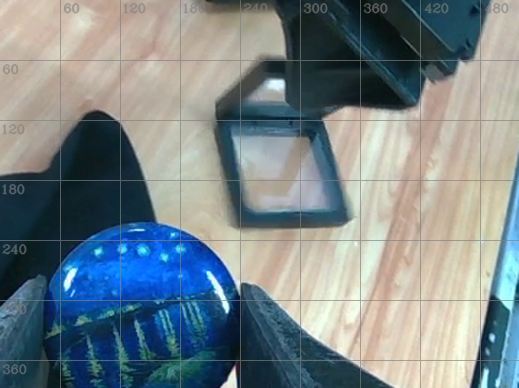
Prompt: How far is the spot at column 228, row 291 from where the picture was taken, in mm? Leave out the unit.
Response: 137

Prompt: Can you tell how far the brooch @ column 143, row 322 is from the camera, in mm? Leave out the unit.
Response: 127

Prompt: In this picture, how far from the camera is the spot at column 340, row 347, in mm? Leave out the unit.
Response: 337

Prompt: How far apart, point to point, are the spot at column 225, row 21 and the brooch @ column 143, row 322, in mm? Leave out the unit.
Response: 328

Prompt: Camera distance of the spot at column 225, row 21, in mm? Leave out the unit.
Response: 423

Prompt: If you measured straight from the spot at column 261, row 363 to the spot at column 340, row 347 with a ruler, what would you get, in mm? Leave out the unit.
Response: 235

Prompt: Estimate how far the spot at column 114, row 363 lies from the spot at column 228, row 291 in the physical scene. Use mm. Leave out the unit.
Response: 29

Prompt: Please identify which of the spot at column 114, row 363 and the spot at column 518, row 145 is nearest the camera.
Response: spot at column 114, row 363

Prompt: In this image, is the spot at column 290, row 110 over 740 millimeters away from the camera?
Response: No

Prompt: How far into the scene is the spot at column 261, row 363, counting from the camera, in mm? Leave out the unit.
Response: 112

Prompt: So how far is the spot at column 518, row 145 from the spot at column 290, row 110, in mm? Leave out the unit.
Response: 178

